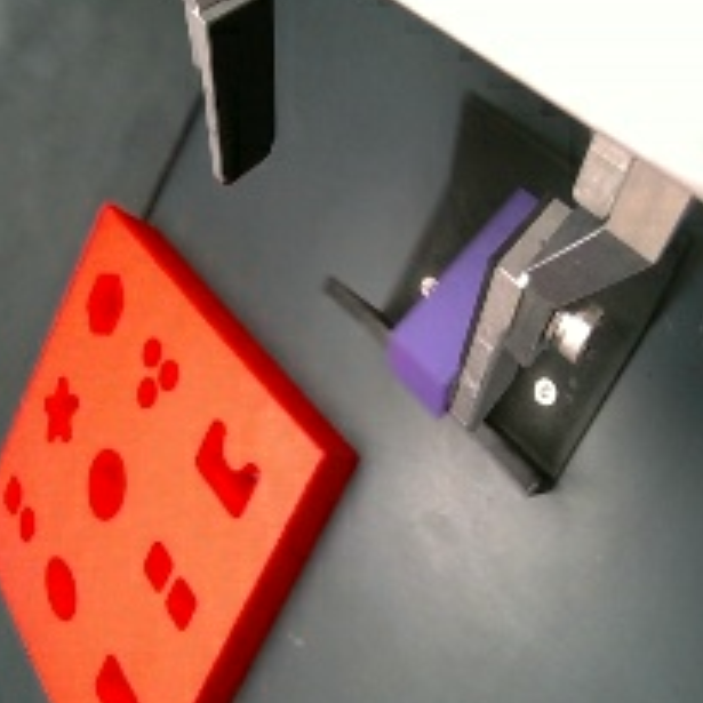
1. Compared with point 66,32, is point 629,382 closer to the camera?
Yes.
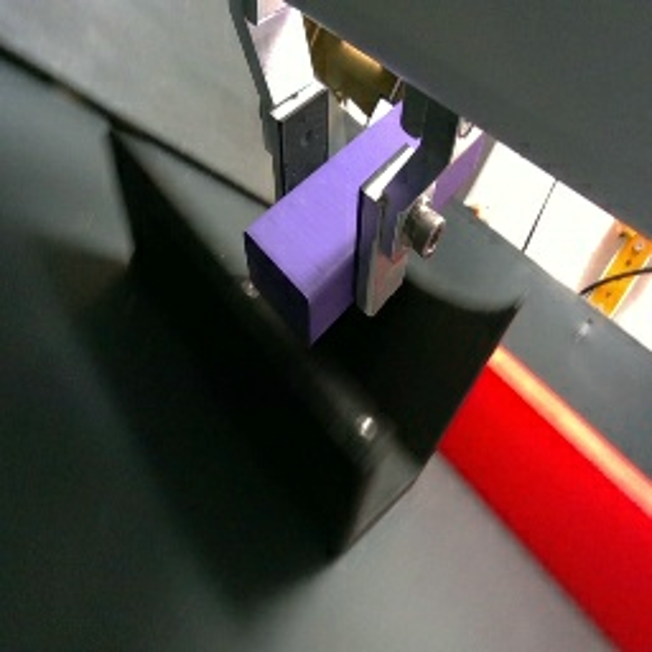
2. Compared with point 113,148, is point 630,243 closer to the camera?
No.
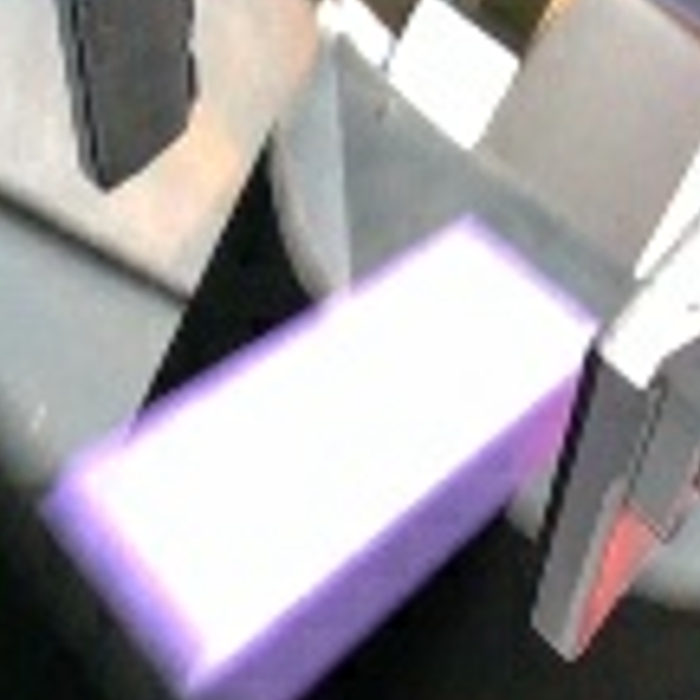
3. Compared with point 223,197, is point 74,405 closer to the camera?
Yes.
